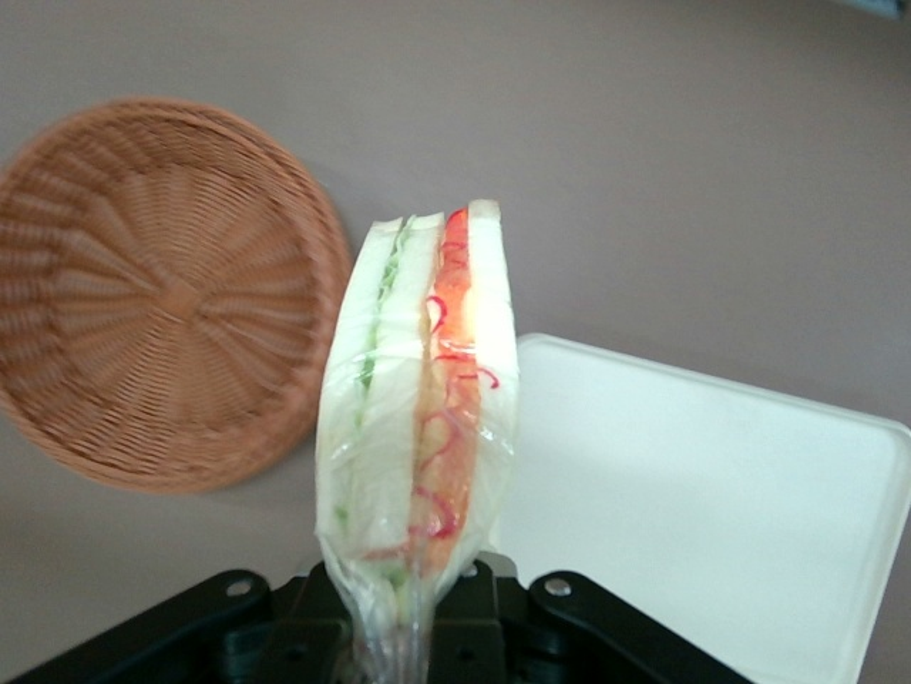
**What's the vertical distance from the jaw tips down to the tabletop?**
approx. 30.8 cm

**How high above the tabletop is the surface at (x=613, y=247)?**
approx. 0.0 cm

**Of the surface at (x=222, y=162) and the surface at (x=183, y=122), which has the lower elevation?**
the surface at (x=222, y=162)

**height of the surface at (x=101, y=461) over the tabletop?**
approx. 4.4 cm

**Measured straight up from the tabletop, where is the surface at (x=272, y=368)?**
approx. 1.6 cm

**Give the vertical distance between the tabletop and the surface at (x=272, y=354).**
approx. 1.5 cm

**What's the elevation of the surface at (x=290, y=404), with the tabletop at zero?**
approx. 3.8 cm

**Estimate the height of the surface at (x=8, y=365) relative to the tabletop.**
approx. 3.8 cm

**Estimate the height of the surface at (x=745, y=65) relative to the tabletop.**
approx. 0.0 cm

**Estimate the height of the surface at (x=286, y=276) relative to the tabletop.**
approx. 1.6 cm

